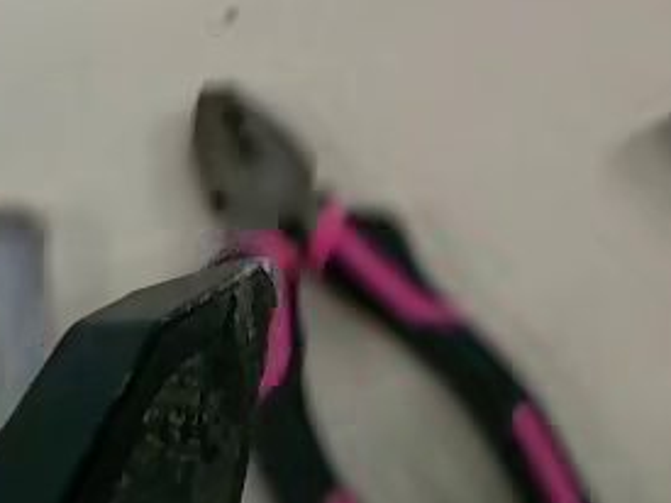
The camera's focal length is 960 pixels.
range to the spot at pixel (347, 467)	0.192 metres.
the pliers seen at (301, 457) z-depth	0.178 metres.
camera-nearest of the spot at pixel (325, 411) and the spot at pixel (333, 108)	The spot at pixel (325, 411).
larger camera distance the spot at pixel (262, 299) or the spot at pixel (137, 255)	The spot at pixel (137, 255).
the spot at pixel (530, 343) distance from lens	0.211 metres.
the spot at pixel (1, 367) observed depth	0.205 metres.
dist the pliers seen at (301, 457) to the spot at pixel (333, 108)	0.118 metres.
